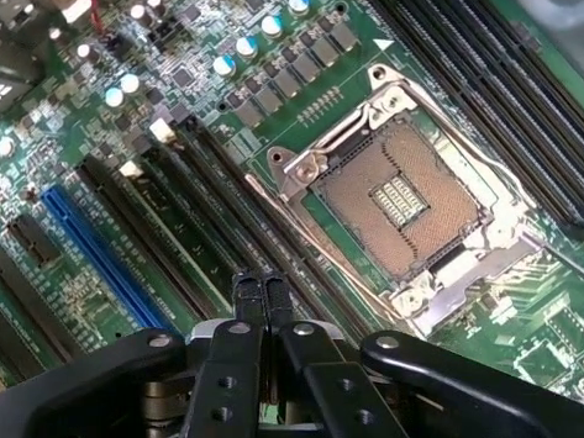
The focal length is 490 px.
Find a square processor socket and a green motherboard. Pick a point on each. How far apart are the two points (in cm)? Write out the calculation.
Square processor socket: pixel (390, 191), depth ≈ 20.7 cm
Green motherboard: pixel (541, 321), depth ≈ 20.2 cm
Difference in the image plane ≈ 8.3 cm
Depth difference = 20.7 - 20.2 = 0.5 cm
Total distance = sqrt(difference in the image plane^2 + depth difference^2) = sqrt(8.3^2 + 0.5^2) = 8.3 cm
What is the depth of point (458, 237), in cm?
20.2
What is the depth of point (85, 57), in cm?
20.9
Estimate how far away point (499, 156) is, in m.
0.20
